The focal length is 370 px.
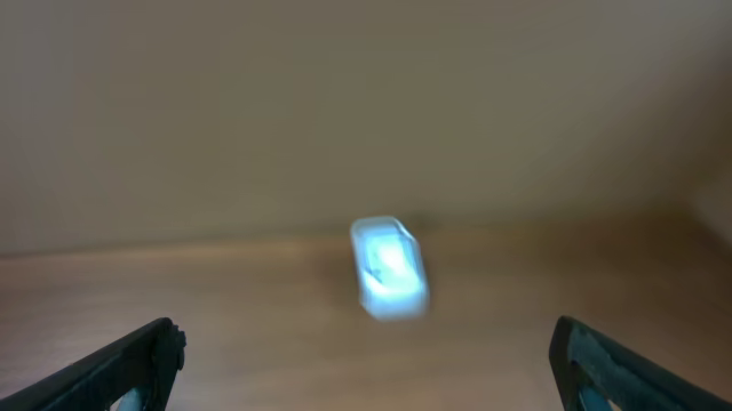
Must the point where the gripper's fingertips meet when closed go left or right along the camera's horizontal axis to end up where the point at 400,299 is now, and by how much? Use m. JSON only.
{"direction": "right", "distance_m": 0.055}

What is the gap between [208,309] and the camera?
22.57 inches

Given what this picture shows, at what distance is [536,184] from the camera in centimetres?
73.7

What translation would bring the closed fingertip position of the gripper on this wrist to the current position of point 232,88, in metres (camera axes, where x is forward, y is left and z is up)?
(0.381, 0.171, 0.186)

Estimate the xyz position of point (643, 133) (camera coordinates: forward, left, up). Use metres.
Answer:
(0.686, -0.517, 0.138)

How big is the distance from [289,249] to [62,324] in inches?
13.69

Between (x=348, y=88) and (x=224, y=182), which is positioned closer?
(x=348, y=88)

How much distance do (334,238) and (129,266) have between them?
0.347 metres

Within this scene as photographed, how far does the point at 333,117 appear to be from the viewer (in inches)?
21.11

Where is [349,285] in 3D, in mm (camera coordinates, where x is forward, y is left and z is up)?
(624, 29, -134)

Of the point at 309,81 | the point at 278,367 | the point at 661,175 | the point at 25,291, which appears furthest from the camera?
the point at 661,175

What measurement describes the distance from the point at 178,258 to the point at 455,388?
1.612ft

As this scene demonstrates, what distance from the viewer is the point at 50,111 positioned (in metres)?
0.450

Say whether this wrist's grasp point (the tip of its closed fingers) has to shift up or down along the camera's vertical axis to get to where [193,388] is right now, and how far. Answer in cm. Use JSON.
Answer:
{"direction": "down", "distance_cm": 21.1}

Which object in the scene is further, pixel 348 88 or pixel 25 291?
pixel 25 291

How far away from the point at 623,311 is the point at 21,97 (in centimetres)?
93.1

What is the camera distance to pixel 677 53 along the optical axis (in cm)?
56.8

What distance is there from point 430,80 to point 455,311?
36.5 centimetres

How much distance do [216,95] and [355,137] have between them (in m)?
0.202

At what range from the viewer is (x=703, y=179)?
0.822 m

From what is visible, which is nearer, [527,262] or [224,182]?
[224,182]

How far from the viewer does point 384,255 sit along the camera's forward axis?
58.2 centimetres

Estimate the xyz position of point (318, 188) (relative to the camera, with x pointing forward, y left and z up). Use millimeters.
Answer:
(633, 82, 30)

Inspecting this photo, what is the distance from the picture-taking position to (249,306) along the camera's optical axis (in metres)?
0.584

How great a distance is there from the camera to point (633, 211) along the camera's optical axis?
82.2cm

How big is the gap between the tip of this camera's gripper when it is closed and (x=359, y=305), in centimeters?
52.2

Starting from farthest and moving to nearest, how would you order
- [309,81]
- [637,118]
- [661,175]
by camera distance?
[661,175]
[637,118]
[309,81]
